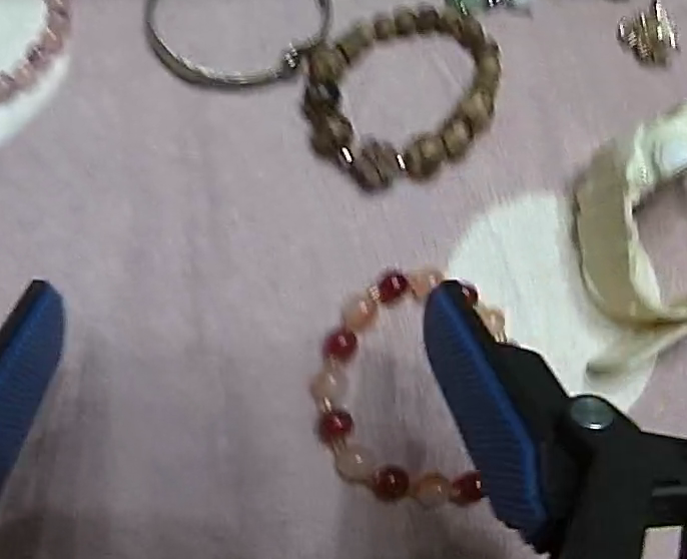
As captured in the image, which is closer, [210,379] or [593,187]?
[210,379]

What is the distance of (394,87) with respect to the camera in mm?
178

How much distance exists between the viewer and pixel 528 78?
0.189 metres

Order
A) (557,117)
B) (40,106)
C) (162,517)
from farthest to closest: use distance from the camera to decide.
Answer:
(557,117), (40,106), (162,517)

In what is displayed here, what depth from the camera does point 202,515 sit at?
13.2 centimetres

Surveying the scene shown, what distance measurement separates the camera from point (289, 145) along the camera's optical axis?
0.544ft

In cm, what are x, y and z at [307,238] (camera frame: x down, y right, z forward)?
(-1.0, -0.9, 15.8)

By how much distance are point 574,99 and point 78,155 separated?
15.6 cm

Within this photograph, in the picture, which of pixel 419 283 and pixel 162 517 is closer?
pixel 162 517

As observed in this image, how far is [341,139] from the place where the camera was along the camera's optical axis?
16.3 centimetres

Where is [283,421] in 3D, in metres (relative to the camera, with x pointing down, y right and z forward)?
(0.034, -0.013, 0.142)

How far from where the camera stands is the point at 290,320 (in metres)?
0.150

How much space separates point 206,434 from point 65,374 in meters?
0.036

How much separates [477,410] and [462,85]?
0.118m

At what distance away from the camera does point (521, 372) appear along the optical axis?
9.5 cm

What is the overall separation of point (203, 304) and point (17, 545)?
7.6cm

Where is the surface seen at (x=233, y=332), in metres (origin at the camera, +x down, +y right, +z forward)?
(0.013, -0.026, 0.147)

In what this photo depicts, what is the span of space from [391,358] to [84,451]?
2.99 inches

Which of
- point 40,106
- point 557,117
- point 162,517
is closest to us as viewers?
point 162,517

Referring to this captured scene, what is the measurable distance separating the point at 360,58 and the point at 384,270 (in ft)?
0.224

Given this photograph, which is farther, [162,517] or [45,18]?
[45,18]

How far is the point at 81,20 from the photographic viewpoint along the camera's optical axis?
16.8 centimetres

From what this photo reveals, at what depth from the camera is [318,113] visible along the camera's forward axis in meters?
0.166
